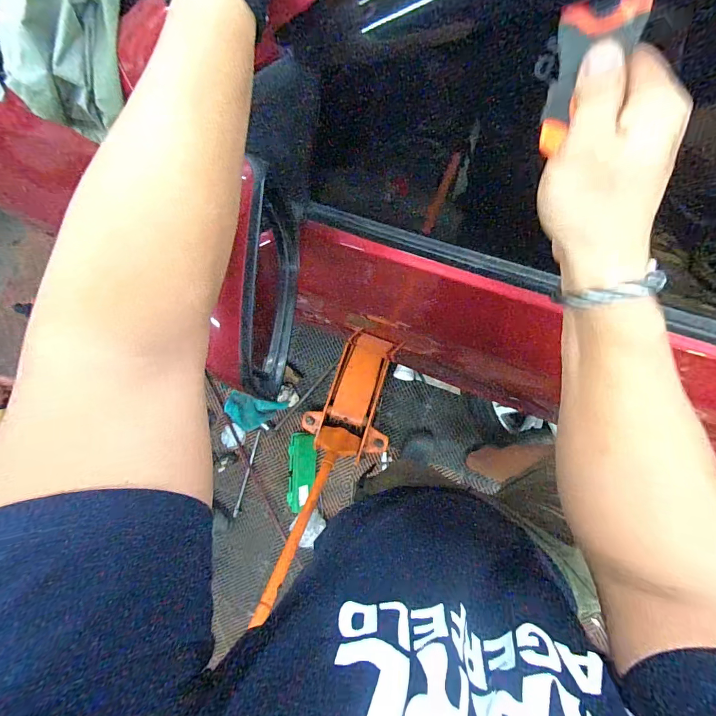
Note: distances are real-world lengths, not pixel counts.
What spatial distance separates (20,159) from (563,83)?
1.069 m

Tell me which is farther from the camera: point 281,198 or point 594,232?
point 281,198

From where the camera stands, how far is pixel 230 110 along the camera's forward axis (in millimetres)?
241

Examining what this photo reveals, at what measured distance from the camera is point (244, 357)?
1.017ft

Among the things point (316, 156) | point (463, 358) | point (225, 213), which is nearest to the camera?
point (225, 213)

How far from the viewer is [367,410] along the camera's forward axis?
1419 mm

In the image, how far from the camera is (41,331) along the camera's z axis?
188 mm

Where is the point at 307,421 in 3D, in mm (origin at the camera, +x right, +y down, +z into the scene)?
(-193, 241, 1422)

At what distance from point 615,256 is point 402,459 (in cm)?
132.9

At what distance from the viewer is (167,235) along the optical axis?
21.6 centimetres

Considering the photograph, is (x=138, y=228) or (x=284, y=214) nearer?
(x=138, y=228)

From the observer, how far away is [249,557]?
1.504 m

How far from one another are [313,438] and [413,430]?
0.391 meters

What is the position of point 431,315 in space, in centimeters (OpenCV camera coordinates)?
(28.3, -16.2, 143.9)

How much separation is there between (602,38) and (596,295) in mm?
146

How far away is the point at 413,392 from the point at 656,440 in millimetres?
1242

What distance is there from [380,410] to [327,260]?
612mm

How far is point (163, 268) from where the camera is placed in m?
0.215

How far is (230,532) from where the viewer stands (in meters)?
1.516

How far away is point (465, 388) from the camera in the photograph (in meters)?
1.454

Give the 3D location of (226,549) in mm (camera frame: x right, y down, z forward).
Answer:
(-527, 766, 1501)

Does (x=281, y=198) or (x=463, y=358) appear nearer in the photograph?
(x=281, y=198)

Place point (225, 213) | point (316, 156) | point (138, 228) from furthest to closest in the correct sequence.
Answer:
1. point (316, 156)
2. point (225, 213)
3. point (138, 228)
